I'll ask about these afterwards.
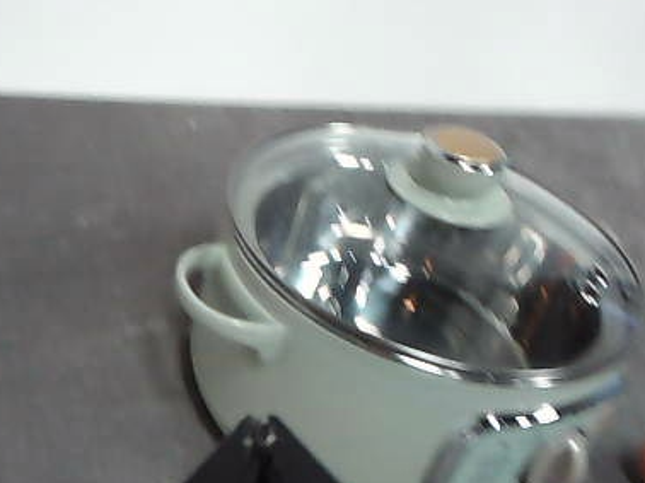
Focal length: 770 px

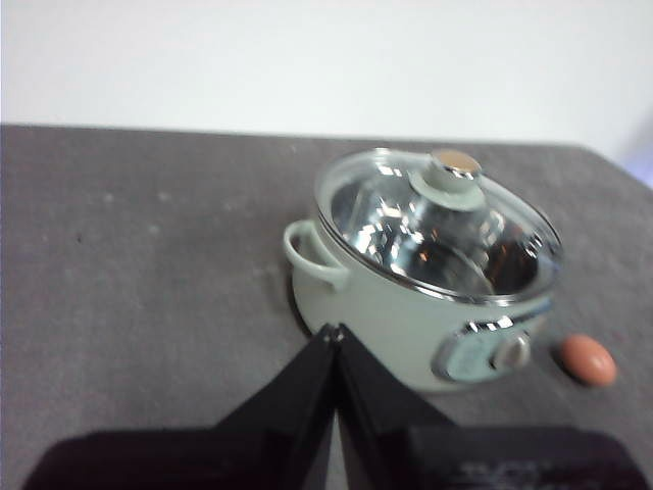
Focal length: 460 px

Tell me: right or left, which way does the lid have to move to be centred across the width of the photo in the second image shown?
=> Left
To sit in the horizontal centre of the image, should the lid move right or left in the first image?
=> Left
